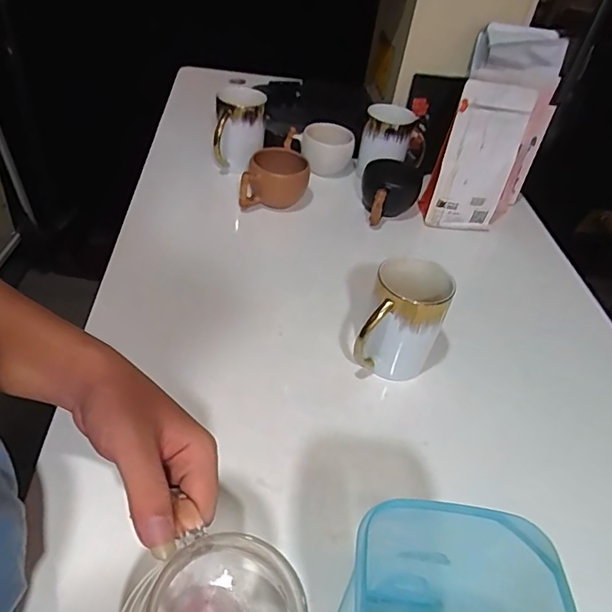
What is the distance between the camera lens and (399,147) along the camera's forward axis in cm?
76.4

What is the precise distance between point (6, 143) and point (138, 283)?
1305mm

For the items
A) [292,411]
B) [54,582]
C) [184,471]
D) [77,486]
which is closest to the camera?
[184,471]

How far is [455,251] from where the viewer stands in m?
0.747

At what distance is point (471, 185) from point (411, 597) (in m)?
0.547

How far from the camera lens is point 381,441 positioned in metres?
0.467

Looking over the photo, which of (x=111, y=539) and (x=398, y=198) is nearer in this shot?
(x=111, y=539)

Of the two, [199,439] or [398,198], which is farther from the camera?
[398,198]

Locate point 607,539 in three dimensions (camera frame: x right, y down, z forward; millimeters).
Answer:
(317, 245, 547)

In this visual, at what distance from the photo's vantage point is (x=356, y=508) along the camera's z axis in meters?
0.411

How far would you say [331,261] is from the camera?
66.6 centimetres

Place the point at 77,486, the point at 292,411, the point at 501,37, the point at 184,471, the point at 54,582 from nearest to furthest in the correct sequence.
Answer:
1. the point at 184,471
2. the point at 54,582
3. the point at 77,486
4. the point at 292,411
5. the point at 501,37

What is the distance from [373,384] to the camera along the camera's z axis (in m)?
0.515

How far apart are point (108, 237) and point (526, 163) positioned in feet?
4.555

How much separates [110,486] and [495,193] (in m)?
0.598

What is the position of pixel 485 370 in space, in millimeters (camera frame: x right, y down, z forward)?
(240, 86, 699)

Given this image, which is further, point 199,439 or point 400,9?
point 400,9

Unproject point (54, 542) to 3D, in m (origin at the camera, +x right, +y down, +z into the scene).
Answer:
(-0.177, 0.166, 0.363)

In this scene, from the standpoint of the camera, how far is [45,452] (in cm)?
41.1

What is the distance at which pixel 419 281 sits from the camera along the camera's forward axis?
19.86 inches

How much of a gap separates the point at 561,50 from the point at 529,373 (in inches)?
17.07

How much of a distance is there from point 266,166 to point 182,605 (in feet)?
1.672

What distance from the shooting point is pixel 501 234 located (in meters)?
0.771
